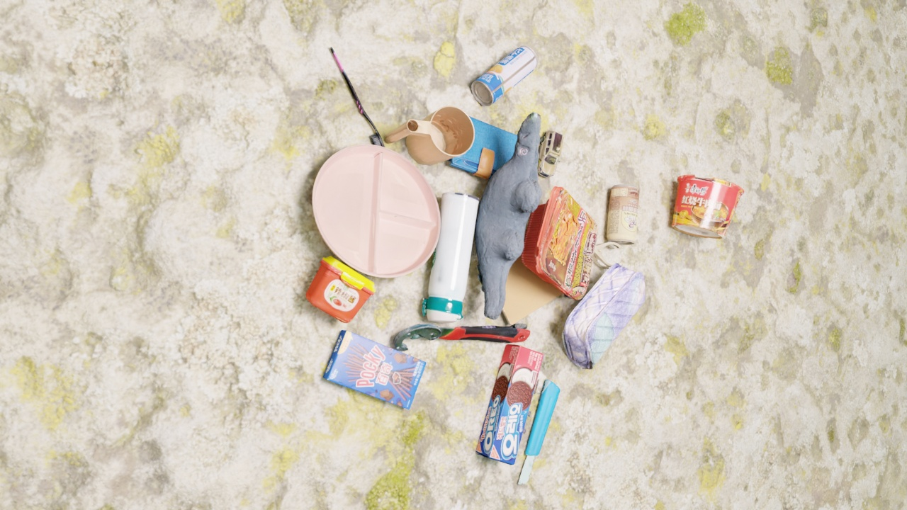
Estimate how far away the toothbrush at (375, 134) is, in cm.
109.1
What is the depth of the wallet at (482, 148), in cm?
118.9
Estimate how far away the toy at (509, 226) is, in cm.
113.7
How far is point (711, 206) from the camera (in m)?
1.330
